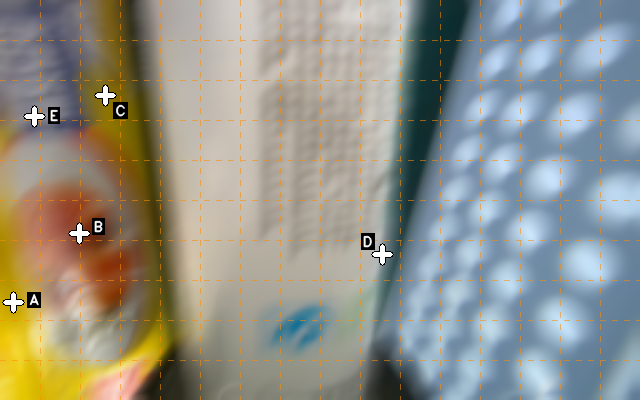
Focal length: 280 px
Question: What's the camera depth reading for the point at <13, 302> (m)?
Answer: It's 0.077m away.

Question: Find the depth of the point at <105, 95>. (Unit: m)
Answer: Estimated at 0.068m.

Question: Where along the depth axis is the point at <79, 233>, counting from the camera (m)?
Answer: Looks like 0.070m.

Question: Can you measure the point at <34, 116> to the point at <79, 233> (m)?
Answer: I get 0.029m.

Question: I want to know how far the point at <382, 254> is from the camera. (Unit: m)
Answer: Its depth is about 0.071m.

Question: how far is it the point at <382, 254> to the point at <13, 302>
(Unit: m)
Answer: About 0.109m.

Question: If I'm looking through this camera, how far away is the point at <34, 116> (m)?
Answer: 0.059m.

